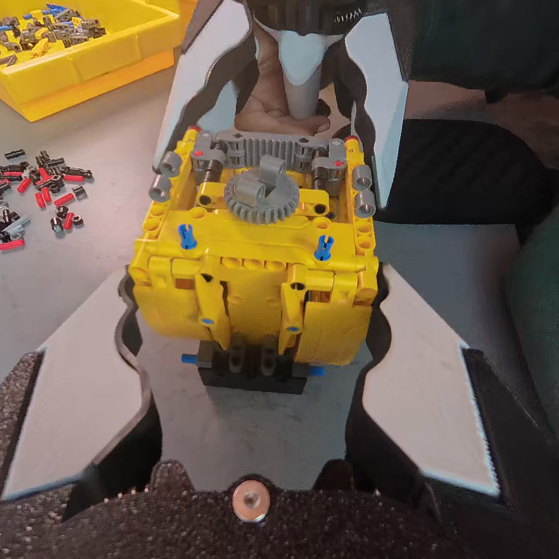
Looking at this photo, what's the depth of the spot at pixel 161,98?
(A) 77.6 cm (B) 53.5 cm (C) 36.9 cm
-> (C) 36.9 cm
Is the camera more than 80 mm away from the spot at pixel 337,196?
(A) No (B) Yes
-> (B) Yes
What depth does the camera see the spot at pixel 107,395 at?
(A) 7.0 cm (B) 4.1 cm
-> (A) 7.0 cm
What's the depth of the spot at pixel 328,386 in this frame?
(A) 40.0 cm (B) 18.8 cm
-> (B) 18.8 cm
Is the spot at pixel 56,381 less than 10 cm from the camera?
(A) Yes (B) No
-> (A) Yes
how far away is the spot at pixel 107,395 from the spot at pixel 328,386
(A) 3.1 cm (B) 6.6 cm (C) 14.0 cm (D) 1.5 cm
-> (C) 14.0 cm
